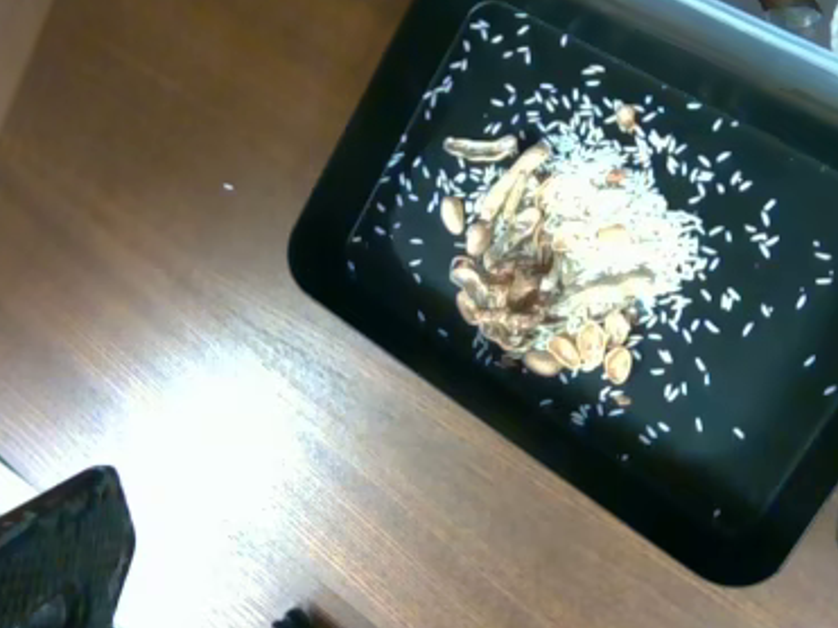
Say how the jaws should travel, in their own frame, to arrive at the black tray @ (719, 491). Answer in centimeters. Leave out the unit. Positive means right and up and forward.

(+10.6, -18.0, +18.4)

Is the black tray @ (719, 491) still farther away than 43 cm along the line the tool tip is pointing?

No.

